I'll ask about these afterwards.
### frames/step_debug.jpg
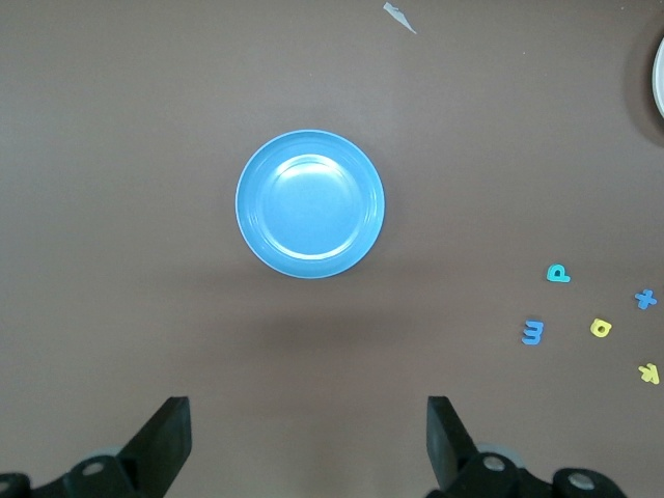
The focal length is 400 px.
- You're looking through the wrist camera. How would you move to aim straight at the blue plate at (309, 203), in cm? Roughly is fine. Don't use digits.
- Left by three centimetres, up by ten centimetres.
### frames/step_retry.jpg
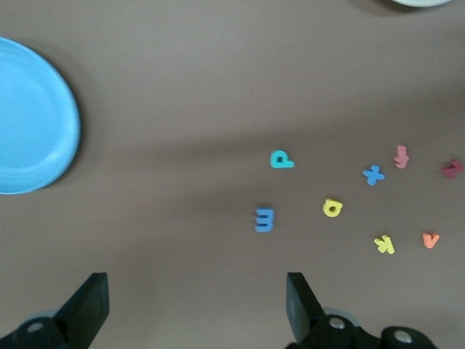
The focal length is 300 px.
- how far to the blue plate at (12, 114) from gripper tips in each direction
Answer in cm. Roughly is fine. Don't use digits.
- Left by twenty-six centimetres, up by eleven centimetres, forward by twenty-four centimetres.
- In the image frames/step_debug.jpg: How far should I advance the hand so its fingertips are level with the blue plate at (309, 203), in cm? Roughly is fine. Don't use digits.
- Forty centimetres.
